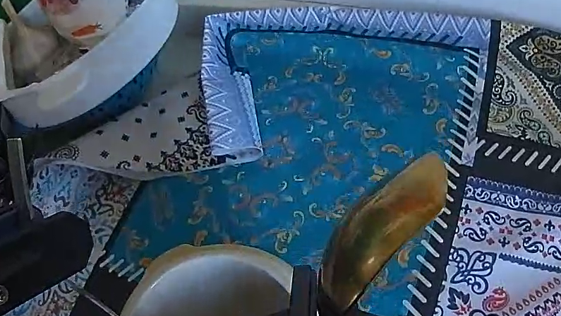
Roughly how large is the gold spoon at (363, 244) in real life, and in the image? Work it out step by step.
Physical span ≈ 4.5 cm
Edges: (318, 293), (443, 160)
Apparent span = √((443 − 318)² + (293 − 160)²) = 183 px
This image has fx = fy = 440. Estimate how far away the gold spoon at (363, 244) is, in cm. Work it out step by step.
Depth = focal length × physical span ÷ apparent span = 440 × 4.5 ÷ 183 = 10.8 cm
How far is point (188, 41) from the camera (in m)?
0.383
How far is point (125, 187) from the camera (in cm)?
32.2
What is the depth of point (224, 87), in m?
0.318
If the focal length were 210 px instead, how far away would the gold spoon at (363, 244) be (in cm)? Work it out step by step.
Depth = focal length × physical span ÷ apparent span = 210 × 4.5 ÷ 183 = 5.2 cm
